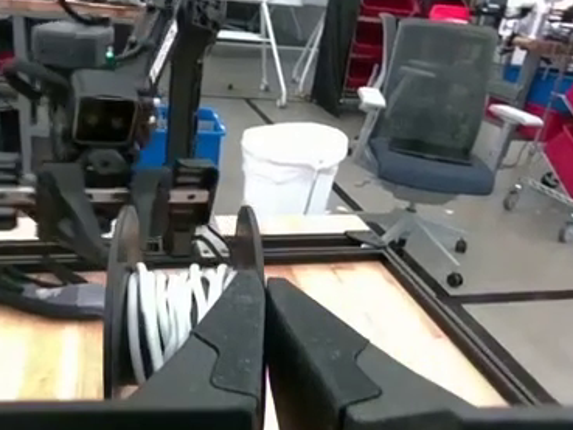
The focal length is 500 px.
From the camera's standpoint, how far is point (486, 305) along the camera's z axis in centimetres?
236.3

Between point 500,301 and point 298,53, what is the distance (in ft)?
12.448

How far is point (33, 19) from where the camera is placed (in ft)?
7.423

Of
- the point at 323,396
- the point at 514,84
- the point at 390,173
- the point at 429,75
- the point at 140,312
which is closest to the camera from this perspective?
the point at 323,396

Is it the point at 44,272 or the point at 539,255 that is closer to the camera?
the point at 44,272

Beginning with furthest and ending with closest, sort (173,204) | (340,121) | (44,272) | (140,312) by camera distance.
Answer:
1. (340,121)
2. (44,272)
3. (173,204)
4. (140,312)

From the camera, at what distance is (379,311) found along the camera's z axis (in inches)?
31.57

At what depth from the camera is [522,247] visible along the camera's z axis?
9.641 feet

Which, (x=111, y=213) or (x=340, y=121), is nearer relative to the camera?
(x=111, y=213)

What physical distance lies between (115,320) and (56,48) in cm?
32.5

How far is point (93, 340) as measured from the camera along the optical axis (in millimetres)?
628

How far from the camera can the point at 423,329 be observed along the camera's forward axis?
2.545 feet

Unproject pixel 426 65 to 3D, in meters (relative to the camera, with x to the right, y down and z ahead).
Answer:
(0.649, -0.708, 2.489)

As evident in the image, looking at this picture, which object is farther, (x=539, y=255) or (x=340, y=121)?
(x=340, y=121)

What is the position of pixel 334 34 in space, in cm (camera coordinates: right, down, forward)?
(42.2, -165.1, 469.4)

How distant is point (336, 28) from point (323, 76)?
44.3cm

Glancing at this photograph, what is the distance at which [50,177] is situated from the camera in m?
0.316

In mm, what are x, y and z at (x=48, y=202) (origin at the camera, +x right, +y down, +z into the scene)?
(-162, -8, 324)

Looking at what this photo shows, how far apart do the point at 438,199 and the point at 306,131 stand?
699 millimetres

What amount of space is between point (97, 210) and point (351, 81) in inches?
184.97

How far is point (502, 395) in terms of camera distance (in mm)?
677

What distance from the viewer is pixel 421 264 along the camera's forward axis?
2548 mm

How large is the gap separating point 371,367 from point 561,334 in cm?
249.6
